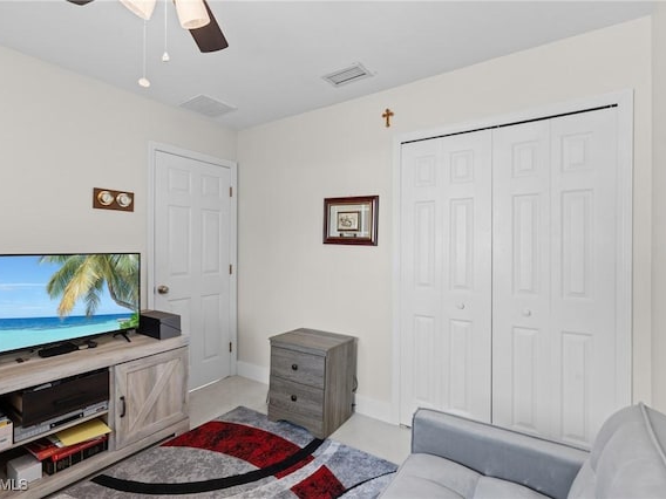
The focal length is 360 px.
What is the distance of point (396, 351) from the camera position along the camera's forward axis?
2.80m

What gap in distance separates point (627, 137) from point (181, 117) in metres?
3.27

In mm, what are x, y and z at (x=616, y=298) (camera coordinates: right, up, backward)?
(1579, -272, -2068)

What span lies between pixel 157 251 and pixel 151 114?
1.16 metres

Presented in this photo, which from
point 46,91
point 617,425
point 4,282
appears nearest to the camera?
point 617,425

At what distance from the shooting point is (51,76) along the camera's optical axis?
2.39m

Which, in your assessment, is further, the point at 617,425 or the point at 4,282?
the point at 4,282

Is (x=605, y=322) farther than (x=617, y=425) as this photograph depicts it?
Yes

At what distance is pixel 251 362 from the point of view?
3.72 meters

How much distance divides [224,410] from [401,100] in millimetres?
2879

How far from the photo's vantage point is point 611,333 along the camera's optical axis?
209 cm

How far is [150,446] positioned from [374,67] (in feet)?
9.85

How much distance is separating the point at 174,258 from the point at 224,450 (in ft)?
5.40

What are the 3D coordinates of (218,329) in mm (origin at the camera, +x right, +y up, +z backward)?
(-1158, -812, -3621)

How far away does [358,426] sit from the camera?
2.77 metres

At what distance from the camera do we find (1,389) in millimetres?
1705

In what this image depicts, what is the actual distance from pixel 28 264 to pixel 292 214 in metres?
1.98

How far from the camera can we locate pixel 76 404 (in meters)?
1.99

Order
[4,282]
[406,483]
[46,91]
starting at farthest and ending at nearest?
[46,91] → [4,282] → [406,483]

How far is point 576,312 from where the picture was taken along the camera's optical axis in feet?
7.17

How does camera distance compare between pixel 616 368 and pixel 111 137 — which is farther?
pixel 111 137

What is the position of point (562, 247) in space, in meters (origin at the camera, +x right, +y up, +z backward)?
(1.38, 0.01, -2.23)

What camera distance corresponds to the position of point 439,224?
2628 mm
